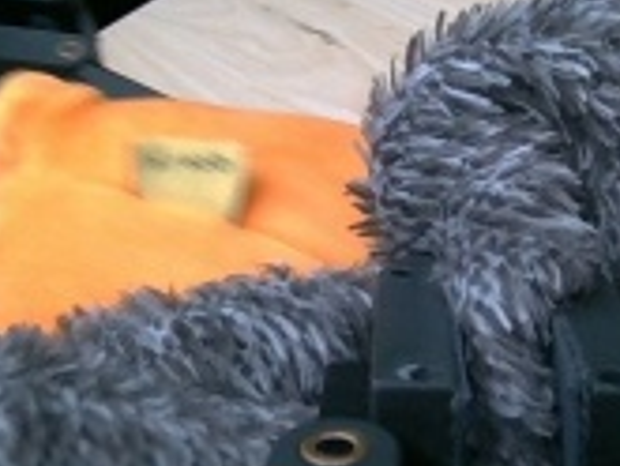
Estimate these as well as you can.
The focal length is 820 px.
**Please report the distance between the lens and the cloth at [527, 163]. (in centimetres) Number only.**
8.7

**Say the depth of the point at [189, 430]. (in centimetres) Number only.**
9.1

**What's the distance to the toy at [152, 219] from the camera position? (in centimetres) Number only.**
14.6

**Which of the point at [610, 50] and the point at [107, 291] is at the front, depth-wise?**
point at [610, 50]

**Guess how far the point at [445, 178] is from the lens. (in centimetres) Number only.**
8.8

